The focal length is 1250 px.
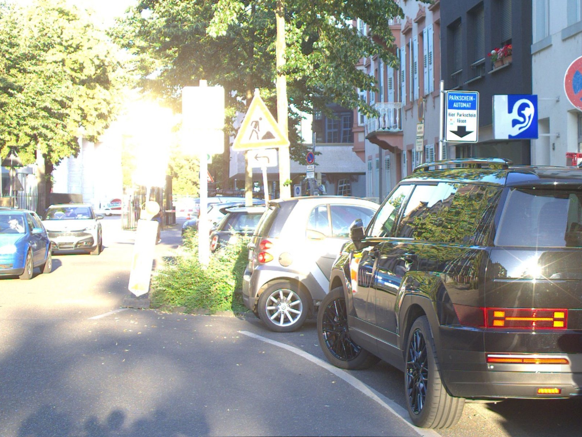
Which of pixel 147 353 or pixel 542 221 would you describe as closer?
pixel 542 221

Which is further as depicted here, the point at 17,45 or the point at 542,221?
the point at 17,45

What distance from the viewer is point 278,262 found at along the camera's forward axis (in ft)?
46.4

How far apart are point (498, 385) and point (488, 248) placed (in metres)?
0.79

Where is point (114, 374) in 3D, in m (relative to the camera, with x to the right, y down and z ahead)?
(-1.52, 1.33, 10.74)

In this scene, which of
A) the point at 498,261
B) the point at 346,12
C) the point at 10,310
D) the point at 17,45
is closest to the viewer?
the point at 498,261

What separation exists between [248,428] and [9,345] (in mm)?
5403

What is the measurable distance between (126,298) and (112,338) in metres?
6.26

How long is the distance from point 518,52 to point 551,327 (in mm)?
19167

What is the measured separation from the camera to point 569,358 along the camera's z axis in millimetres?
7213

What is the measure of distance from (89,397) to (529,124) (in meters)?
14.7

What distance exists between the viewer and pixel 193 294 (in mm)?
17599

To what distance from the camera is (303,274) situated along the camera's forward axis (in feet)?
46.3

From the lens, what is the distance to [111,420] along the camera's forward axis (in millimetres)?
8497

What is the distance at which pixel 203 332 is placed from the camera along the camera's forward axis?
1409 centimetres

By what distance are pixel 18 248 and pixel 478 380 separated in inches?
735

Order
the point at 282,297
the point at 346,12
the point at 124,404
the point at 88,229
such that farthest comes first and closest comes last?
the point at 88,229 > the point at 346,12 > the point at 282,297 > the point at 124,404

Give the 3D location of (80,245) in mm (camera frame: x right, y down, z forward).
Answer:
(-6374, 815, 37877)

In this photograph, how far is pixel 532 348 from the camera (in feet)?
23.2

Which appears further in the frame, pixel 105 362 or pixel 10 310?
pixel 10 310

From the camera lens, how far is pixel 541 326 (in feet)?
23.6

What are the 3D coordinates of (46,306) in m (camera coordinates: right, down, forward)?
(-3.58, 1.28, 18.29)

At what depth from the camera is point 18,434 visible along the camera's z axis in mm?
7983
